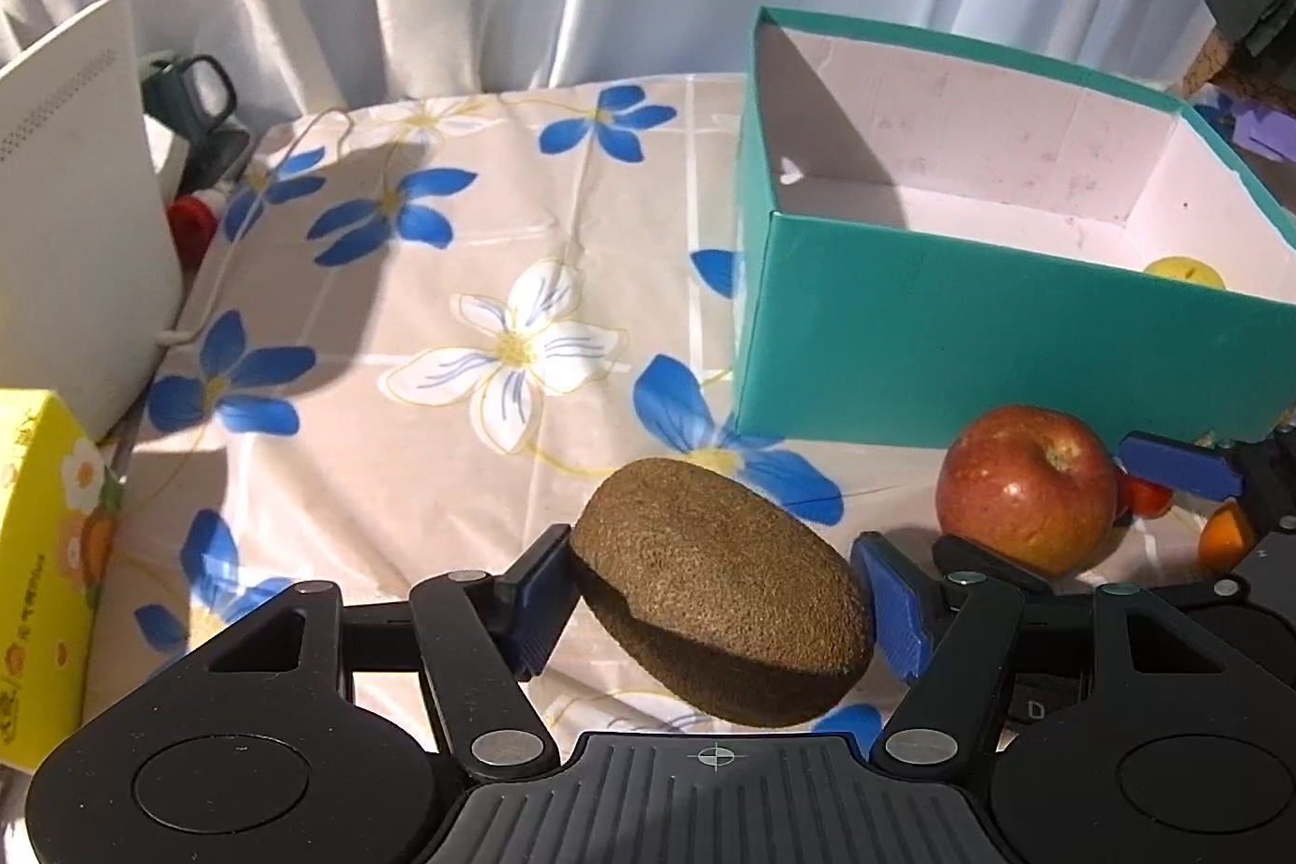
> Cutting a strip off one side of this photo to lose the brown kiwi but keep the red apple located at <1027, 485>, which side should I cut, right or left?
Left.
> Trimming a strip off just one side edge, which side, left or right, would you crop to cut out the brown kiwi but keep the red apple?
Left.
> A helper must lay a rope straight from the camera to one object. Which requires the shortest rope, the brown kiwi or the red apple?
The brown kiwi.
> Suppose a sound pulse were emitted from the camera. Which would it hit later, the brown kiwi or the red apple?
The red apple.
> Does the right half of the photo contain more or less of the teal box located at <953, 214> than the left half?
More.
